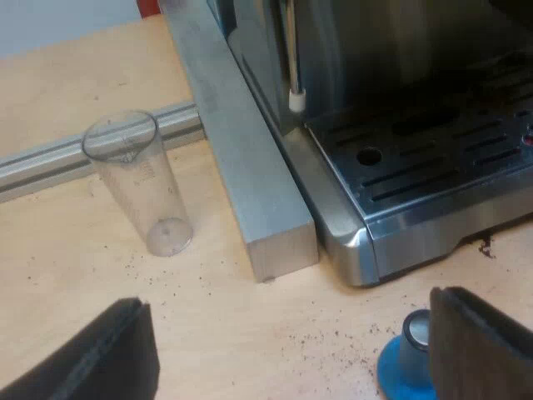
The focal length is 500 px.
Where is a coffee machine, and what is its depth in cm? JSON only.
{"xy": [375, 50], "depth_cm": 38.6}
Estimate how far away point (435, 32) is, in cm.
39.5
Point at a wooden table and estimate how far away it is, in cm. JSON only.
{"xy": [75, 275], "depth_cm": 41.9}
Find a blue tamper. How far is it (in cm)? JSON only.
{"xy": [404, 367], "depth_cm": 29.5}
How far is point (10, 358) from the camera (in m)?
0.376
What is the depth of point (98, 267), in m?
0.421
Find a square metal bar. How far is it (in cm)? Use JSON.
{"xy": [241, 150], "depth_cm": 41.4}
